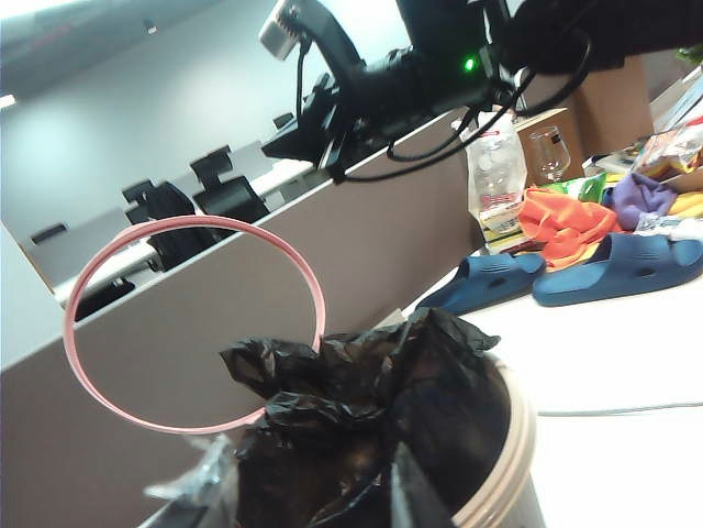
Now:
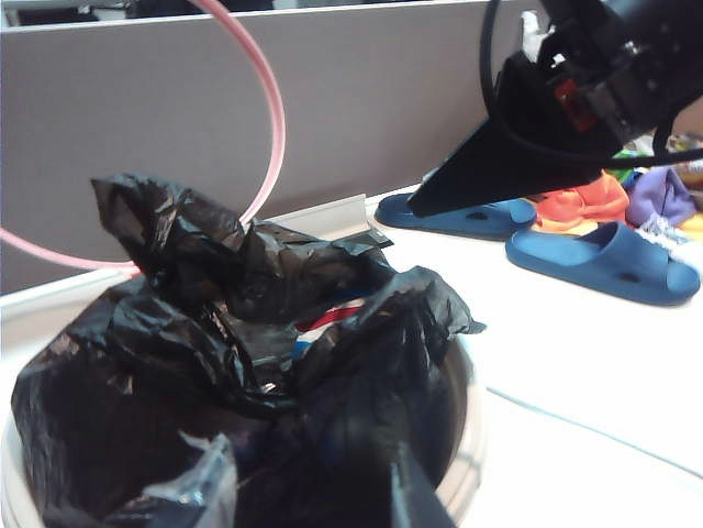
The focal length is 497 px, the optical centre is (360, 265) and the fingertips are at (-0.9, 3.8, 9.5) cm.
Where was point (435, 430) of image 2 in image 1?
[492, 419]
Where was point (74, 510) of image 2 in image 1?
out of view
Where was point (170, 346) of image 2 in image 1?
[304, 412]
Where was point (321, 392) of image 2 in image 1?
[400, 402]
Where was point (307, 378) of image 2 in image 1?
[385, 394]
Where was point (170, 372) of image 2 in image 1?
[309, 427]
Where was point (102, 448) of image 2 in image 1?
[288, 489]
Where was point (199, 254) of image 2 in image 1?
[296, 367]
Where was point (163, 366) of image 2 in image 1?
[304, 426]
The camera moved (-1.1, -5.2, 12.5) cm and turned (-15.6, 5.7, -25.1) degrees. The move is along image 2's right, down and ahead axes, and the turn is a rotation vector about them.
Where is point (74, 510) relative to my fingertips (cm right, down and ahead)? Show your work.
Same point in image 1: out of view, so can't triangulate
Estimated depth ≈ 18.5 cm
Right of the camera = (x - centre x) · depth / focal length = (74 - 360) · 18.5 / 497 = -10.6 cm
Down from the camera = (y - centre y) · depth / focal length = (510 - 265) · 18.5 / 497 = 9.1 cm
From the fingertips = (right, down, depth) - fingertips = (-10.6, 9.1, 18.5) - (-0.9, 3.8, 9.5) = (-9.7, 5.3, 9.0) cm
Between the fingers? no
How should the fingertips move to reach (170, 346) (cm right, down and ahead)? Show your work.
Same point in image 1: (304, 412)
Lens distortion: small
Without the rotation = (304, 412) rotated by (15.6, -5.7, 25.1) degrees = (229, 231)
Disparity in y = 231 - 346 = -115 px
Pixels from centre = 231 - 265 = -34 px
Depth = (focal length · move down - pixels from centre · move ahead) / disparity = (497 · (-5.2) - (-34) · 12.5) / (-115) = (-2584.4 - (-425)) / (-115) = -2159.4 / (-115) = 18.8 cm
Right of the camera = (x - centre x) · depth / focal length = (170 - 360) · 18.8 / 497 = -7.2 cm
Down from the camera = (y - centre y) · depth / focal length = (346 - 265) · 18.8 / 497 = 3.1 cm
From the fingertips = (right, down, depth) - fingertips = (-7.2, 3.1, 18.8) - (-0.9, 3.8, 9.5) = (-6.3, -0.7, 9.3) cm
Between the fingers? no
